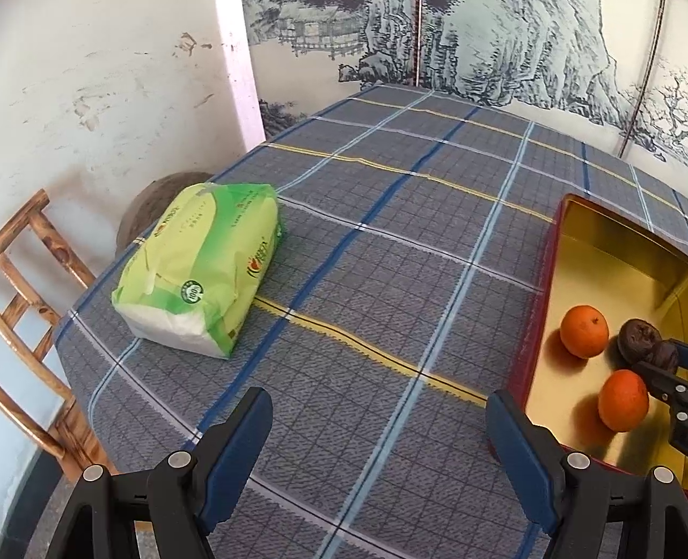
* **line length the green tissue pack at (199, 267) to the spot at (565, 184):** 421 millimetres.
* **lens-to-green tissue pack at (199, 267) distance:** 203 millimetres.
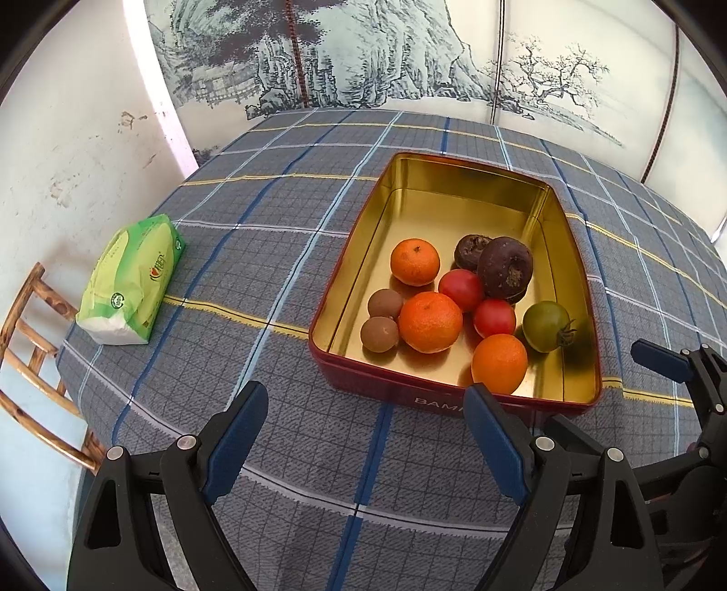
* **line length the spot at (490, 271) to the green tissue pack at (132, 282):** 296 millimetres.
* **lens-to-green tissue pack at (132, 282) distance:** 191 millimetres.
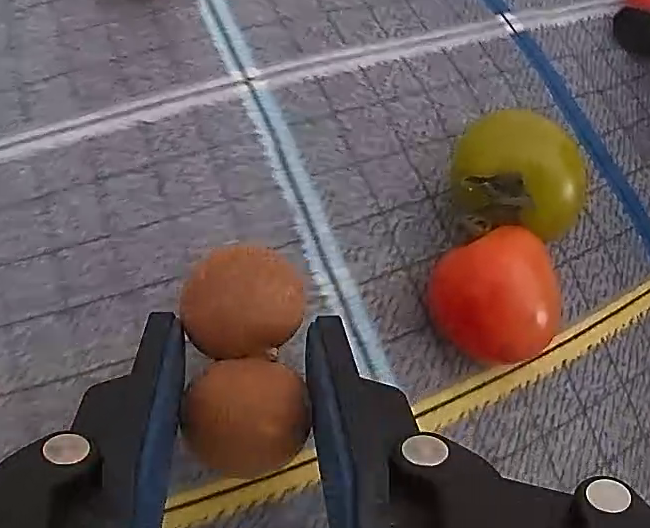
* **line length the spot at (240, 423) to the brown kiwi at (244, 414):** 2 millimetres.
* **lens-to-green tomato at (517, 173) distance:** 147 millimetres.
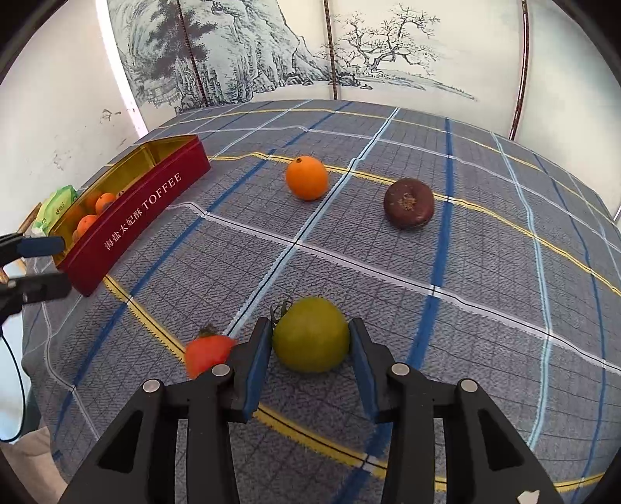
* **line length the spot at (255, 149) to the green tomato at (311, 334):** 286 millimetres.
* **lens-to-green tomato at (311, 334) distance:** 94 millimetres.
